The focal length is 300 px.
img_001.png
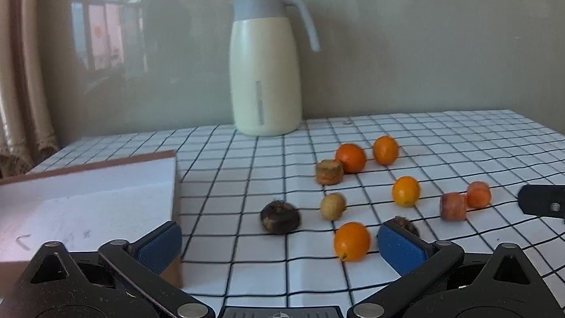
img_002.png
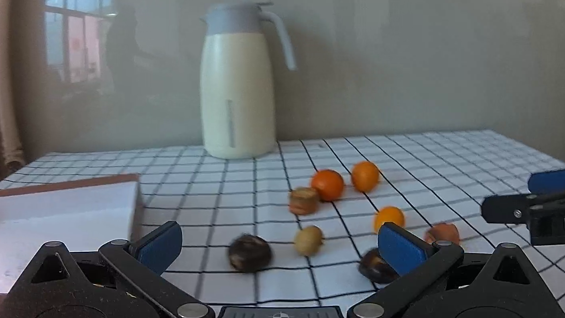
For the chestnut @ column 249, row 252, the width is 0.038 metres.
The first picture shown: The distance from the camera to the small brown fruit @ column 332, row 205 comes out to 0.287 metres.
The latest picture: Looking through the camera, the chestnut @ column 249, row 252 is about 0.240 metres away.
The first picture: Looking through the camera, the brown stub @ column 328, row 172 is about 0.361 metres away.
